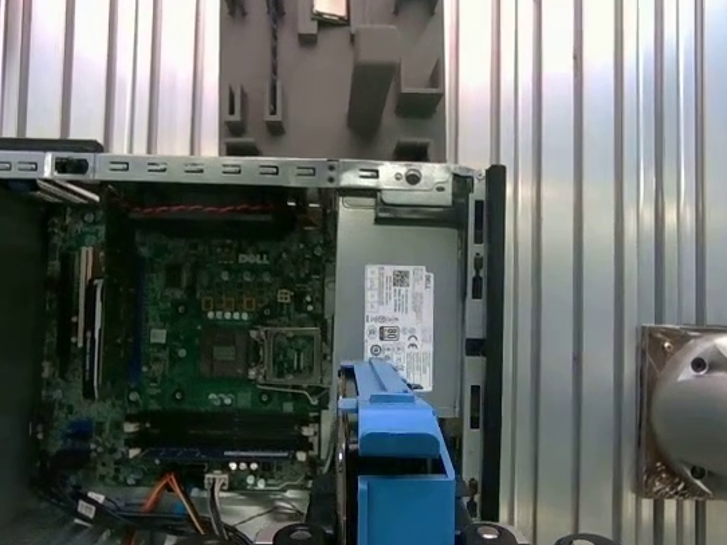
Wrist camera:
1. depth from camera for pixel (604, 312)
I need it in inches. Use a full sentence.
From the lens, pixel (604, 312) is about 19.7in away.
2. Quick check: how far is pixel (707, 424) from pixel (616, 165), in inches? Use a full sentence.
Pixel (616, 165) lies at a distance from pixel (707, 424) of about 9.5in.
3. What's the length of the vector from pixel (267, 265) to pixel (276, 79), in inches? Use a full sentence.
A straight line from pixel (267, 265) to pixel (276, 79) would be 6.5in long.
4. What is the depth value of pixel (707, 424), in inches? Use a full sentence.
The range from the camera to pixel (707, 424) is 16.9in.
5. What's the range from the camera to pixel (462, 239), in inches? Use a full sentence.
The estimated depth of pixel (462, 239) from the camera is 13.1in.
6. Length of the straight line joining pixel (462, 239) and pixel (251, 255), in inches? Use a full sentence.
The distance of pixel (462, 239) from pixel (251, 255) is about 8.2in.
